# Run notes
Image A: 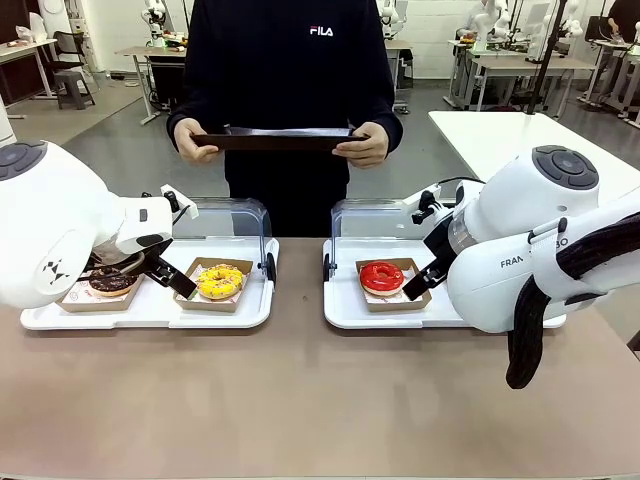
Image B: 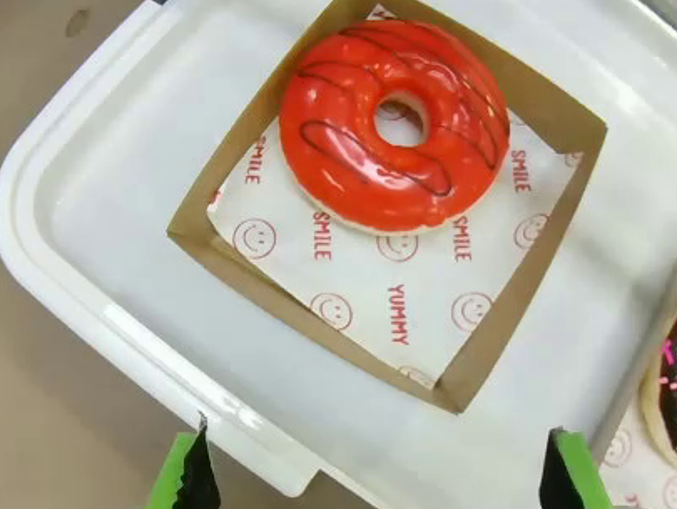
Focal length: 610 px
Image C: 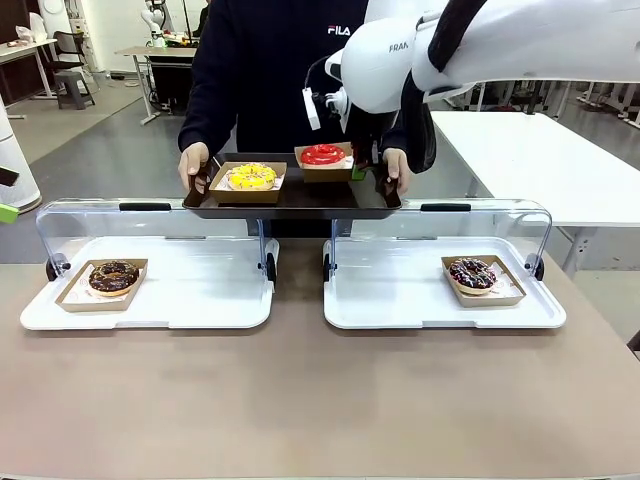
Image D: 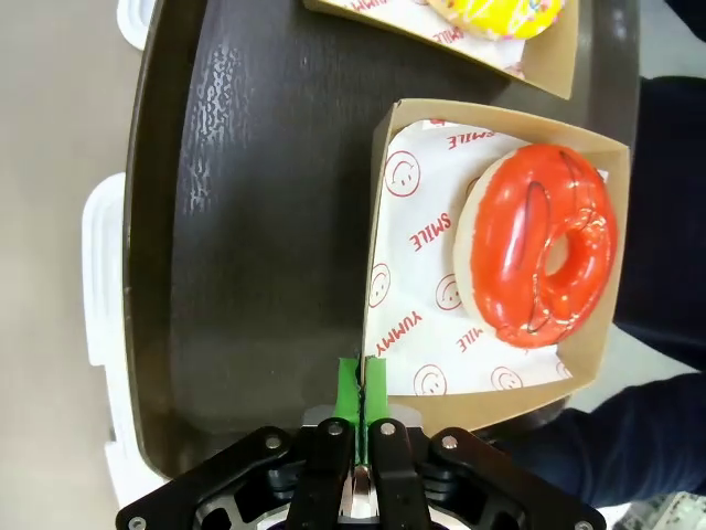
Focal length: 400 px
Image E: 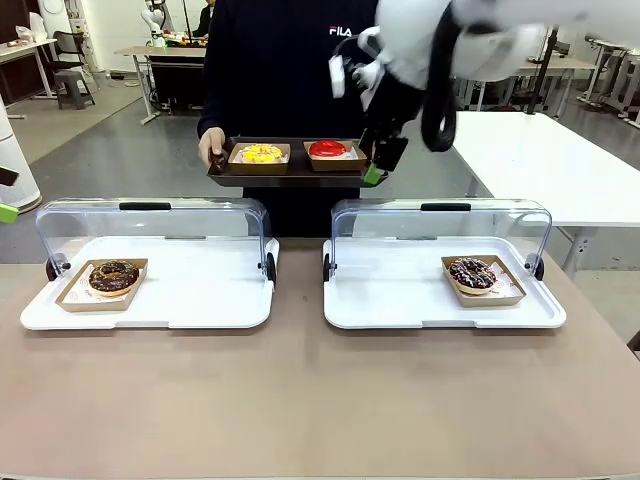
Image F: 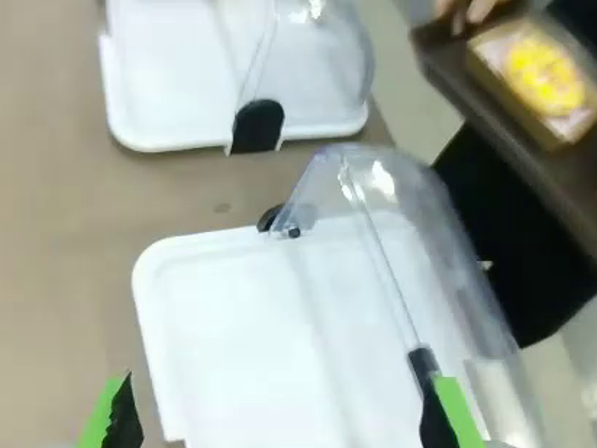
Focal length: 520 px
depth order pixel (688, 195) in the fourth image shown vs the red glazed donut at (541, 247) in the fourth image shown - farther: pixel (688, 195) in the fourth image shown
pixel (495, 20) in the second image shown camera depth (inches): 11.0
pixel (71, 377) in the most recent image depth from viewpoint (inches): 16.1
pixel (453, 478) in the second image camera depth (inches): 9.2
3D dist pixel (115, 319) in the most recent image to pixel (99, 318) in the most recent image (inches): 0.6
